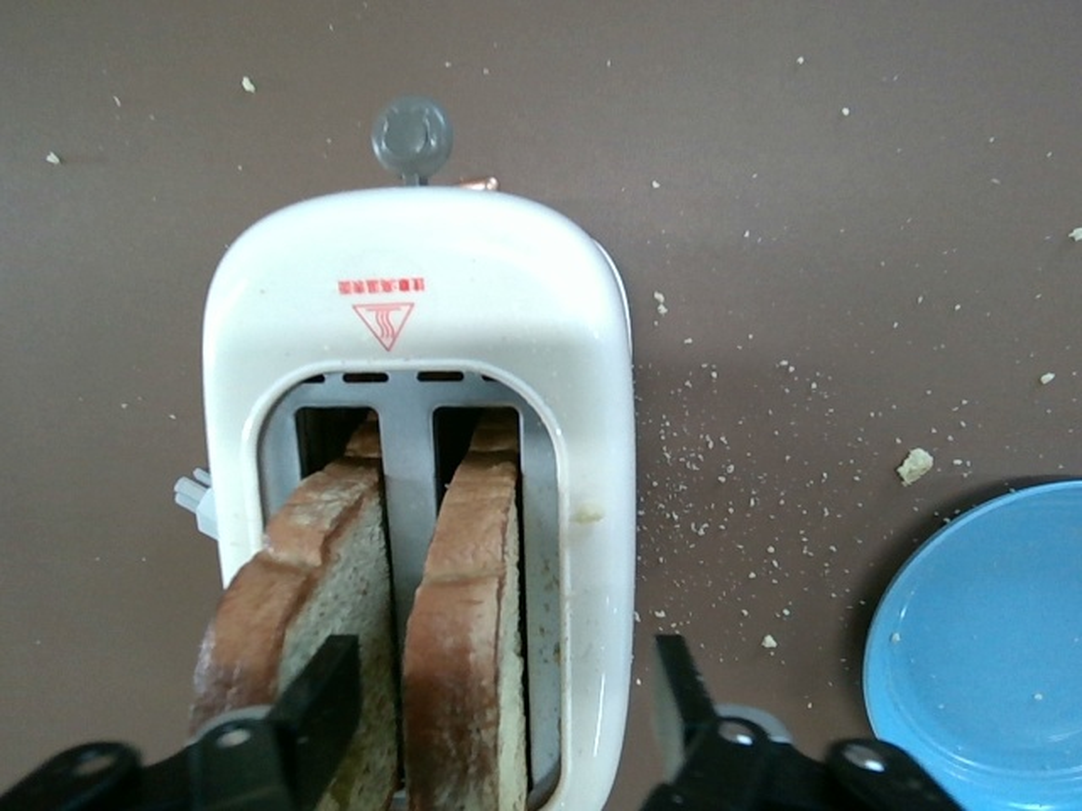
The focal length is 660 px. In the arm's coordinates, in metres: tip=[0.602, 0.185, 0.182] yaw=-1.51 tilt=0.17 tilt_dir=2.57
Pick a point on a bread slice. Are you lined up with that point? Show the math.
Bread slice: pixel (464, 705)
Going straight down, the gripper lands at: (505, 660)
Offset right in the picture ~ -0.002 m
Offset up in the picture ~ 0.014 m (measured parallel to the ground, though from here the point appears below the landing spot)
Picture right, in the arm's axes = (cos(yaw), sin(yaw)) = (cos(-1.51), sin(-1.51)) = (0.061, -0.998)
Picture up, in the arm's axes = (-sin(yaw), cos(yaw)) = (0.998, 0.061)
Move = offset right * picture right + offset up * picture up = -0.002 * (0.061, -0.998) + 0.014 * (0.998, 0.061) = (0.014, 0.003) m
Goal = tip + move = (0.602, 0.185) + (0.014, 0.003) = (0.616, 0.188) m
Length of the move = sqrt(0.014**2 + 0.003**2) = 0.014 m
Lined up (within 0.02 m)? 0.014 < 0.02, so yes
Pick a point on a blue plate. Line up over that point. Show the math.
Blue plate: pixel (974, 637)
Going straight down, the gripper lands at: (505, 660)
Offset right in the picture ~ 0.218 m
Offset up in the picture ~ -0.102 m (measured parallel to the ground, though from here the point appears above the landing spot)
Picture right, in the arm's axes = (cos(yaw), sin(yaw)) = (cos(-1.51), sin(-1.51)) = (0.061, -0.998)
Picture up, in the arm's axes = (-sin(yaw), cos(yaw)) = (0.998, 0.061)
Move = offset right * picture right + offset up * picture up = 0.218 * (0.061, -0.998) + (-0.102) * (0.998, 0.061) = (-0.088, -0.224) m
Goal = tip + move = (0.602, 0.185) + (-0.088, -0.224) = (0.514, -0.039) m
Length of the move = sqrt((-0.088)**2 + (-0.224)**2) = 0.241 m
Already lined up (within 0.02 m)? 0.241 >= 0.02, so no
